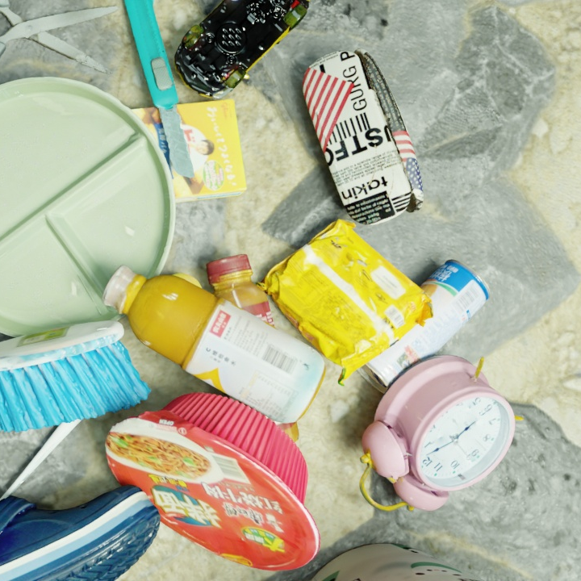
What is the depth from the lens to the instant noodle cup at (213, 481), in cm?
61.9
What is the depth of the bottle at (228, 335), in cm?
61.0
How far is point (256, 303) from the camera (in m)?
0.644
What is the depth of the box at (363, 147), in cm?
69.6
